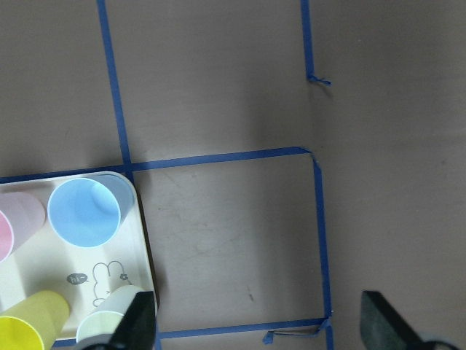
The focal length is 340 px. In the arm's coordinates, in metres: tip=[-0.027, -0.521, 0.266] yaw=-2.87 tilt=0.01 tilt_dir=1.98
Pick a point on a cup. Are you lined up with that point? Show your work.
Cup: pixel (88, 208)
Where the gripper would land: (245, 193)
Offset right in the picture ≈ -0.197 m
Offset up in the picture ≈ -0.011 m
Picture right, in the arm's axes = (cos(yaw), sin(yaw)) = (cos(-2.87), sin(-2.87)) = (-0.963, -0.268)
Picture up, in the arm's axes = (-sin(yaw), cos(yaw)) = (0.268, -0.963)
Move = offset right × picture right + offset up × picture up = -0.197 × (-0.963, -0.268) + (-0.011) × (0.268, -0.963) = (0.187, 0.063) m
Goal = tip + move = (-0.027, -0.521) + (0.187, 0.063) = (0.160, -0.458) m
Distance to move = √(0.187² + 0.063²) = 0.197 m
Lined up (within 0.02 m)? 0.197 ≥ 0.02, so no
